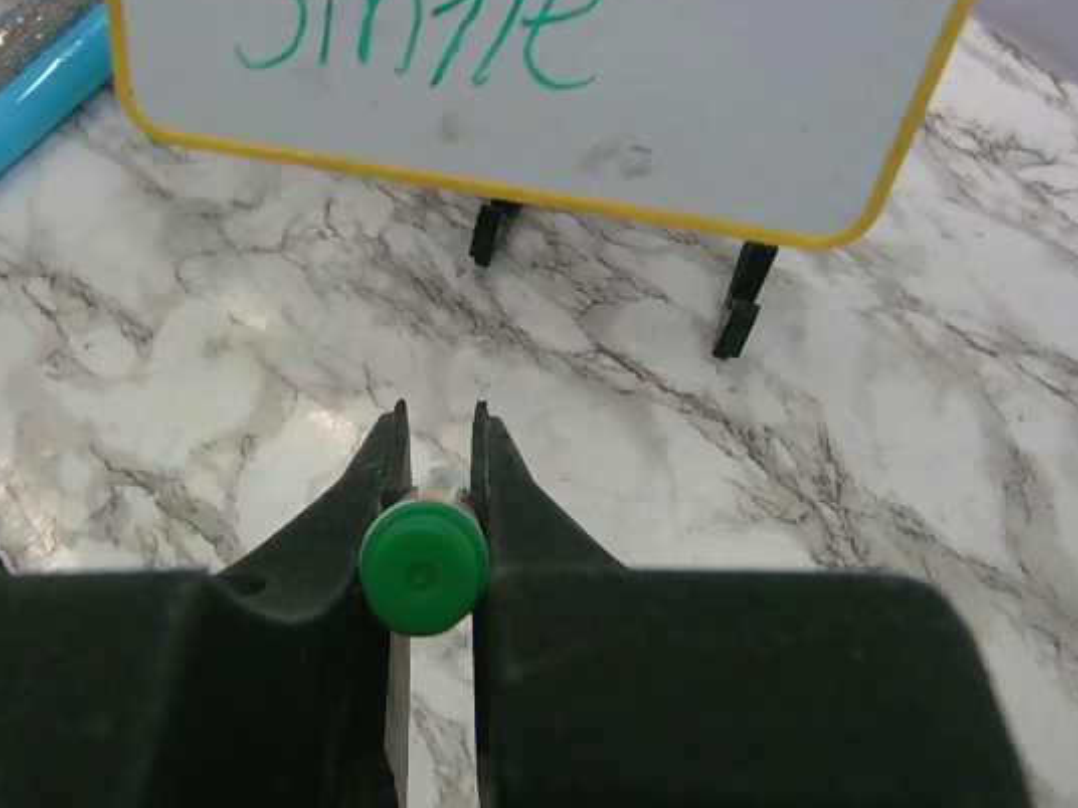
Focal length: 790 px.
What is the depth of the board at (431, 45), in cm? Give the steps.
Physical size ≈ 30.0 cm
Endpoints: (113, 45), (952, 45)
Apparent size = 952 − 113 = 839 px
Depth = focal length × physical size ÷ apparent size = 790 × 30.0 ÷ 839 = 28.2 cm
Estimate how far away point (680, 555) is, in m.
0.385
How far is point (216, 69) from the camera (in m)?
0.295
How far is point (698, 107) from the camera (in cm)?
28.8
